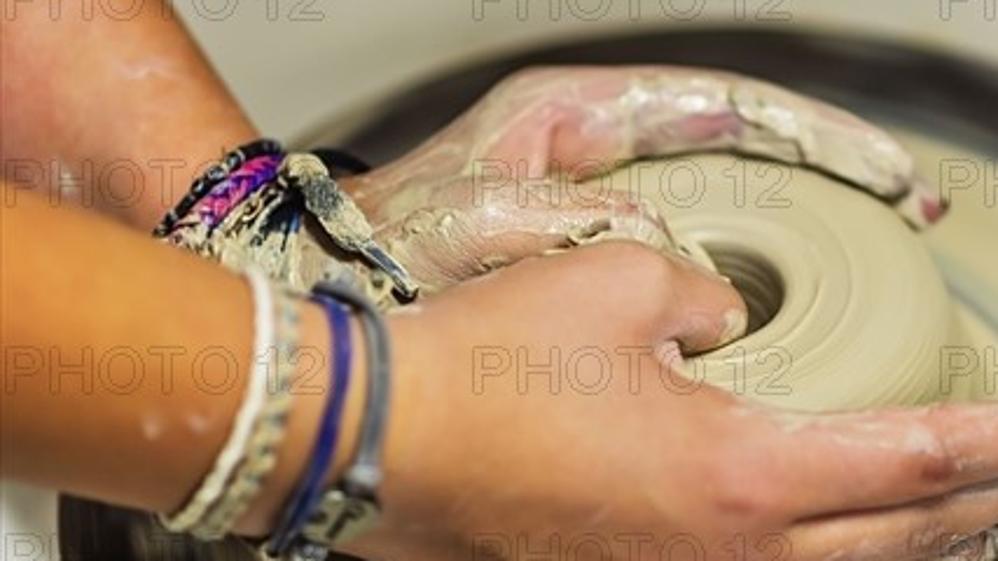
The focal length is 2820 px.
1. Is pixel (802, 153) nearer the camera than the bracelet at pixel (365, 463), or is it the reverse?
bracelet at pixel (365, 463)
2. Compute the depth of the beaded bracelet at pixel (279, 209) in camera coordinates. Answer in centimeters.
73.0
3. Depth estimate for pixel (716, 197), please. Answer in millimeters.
759
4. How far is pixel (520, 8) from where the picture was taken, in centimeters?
98.4
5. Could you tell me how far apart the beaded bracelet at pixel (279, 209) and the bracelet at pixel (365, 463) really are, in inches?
5.1
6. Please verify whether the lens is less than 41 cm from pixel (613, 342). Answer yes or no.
No.
